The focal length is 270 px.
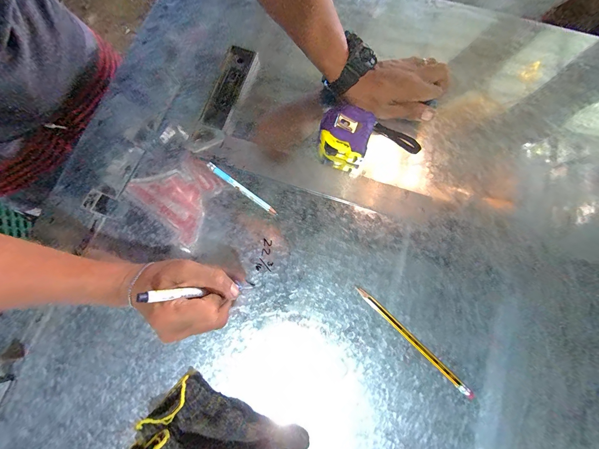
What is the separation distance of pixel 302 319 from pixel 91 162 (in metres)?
0.363

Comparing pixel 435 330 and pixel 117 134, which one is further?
pixel 117 134

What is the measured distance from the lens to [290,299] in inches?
13.47

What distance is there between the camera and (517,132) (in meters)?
0.394

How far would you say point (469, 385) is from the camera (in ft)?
1.054

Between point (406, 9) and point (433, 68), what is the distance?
0.183 meters

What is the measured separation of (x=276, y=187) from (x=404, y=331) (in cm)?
24.8

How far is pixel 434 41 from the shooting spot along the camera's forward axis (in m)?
0.438

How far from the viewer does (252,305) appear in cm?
34.0

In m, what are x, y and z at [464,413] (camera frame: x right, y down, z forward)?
(0.194, 0.222, 0.315)

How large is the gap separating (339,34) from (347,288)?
31.1 cm

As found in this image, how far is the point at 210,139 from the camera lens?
376 mm

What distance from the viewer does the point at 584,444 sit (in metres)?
0.312

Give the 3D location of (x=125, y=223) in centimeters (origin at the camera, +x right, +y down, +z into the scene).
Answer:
(-23.4, -0.1, 36.2)

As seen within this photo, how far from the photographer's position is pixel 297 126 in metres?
0.395

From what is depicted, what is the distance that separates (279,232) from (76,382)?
299 millimetres

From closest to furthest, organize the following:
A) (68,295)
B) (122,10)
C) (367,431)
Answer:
(68,295) < (367,431) < (122,10)

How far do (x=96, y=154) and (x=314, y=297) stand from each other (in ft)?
1.193

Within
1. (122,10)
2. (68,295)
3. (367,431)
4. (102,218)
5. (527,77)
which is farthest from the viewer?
(122,10)

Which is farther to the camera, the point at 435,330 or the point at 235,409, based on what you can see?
the point at 435,330

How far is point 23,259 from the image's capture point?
27.3 centimetres

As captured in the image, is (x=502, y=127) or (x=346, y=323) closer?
(x=346, y=323)

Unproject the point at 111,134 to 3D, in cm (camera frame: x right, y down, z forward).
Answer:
(-27.1, -12.9, 38.6)
